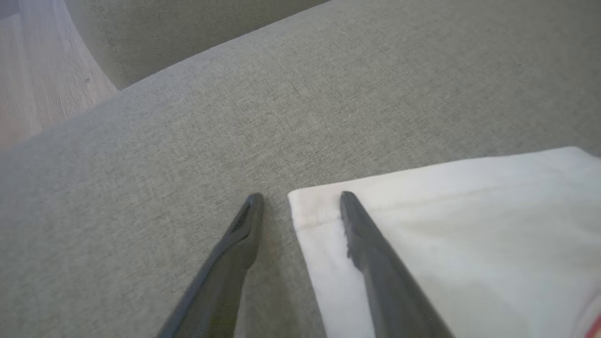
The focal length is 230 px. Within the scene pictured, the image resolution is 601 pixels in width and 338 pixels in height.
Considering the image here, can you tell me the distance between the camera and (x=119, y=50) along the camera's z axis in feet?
0.737

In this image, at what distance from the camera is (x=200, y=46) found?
243 millimetres

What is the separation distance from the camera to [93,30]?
0.210 meters

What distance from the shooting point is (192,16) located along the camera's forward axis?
0.220 meters

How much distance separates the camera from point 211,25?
0.764 feet

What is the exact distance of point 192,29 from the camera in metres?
0.229

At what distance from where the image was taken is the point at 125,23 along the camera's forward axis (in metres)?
0.206

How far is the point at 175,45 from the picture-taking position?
0.234 metres
